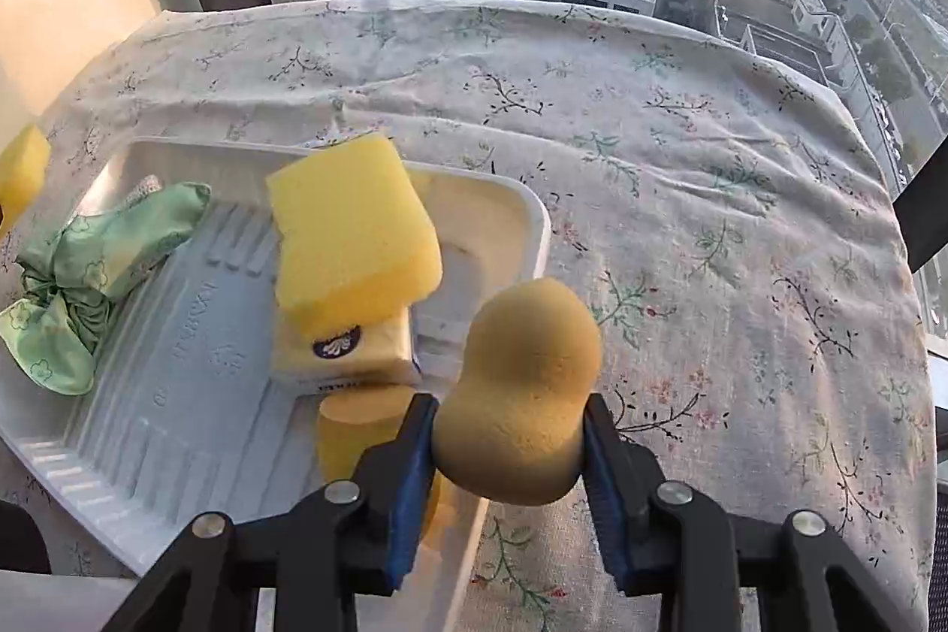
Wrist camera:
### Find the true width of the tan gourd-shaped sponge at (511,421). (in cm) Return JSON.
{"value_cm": 3.0}

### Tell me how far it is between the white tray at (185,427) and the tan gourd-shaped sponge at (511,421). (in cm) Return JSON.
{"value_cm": 15.7}

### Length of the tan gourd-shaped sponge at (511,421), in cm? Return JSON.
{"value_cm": 5.4}

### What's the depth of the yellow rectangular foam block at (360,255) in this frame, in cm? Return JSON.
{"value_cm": 14.1}

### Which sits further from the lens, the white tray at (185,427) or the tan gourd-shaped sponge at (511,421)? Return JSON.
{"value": "white tray"}

